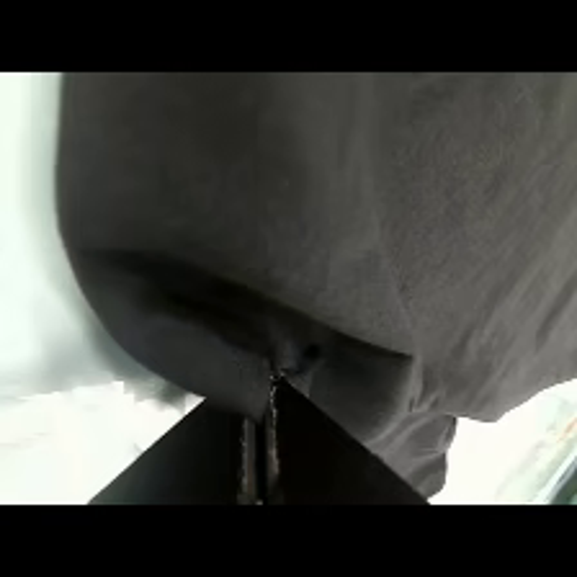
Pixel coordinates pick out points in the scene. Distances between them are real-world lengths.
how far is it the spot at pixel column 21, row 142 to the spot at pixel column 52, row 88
10 mm
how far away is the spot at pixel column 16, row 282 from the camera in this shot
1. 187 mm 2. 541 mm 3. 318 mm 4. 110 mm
4
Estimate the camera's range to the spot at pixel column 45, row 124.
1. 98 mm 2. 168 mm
1
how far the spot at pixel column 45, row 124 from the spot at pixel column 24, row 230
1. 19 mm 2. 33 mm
1
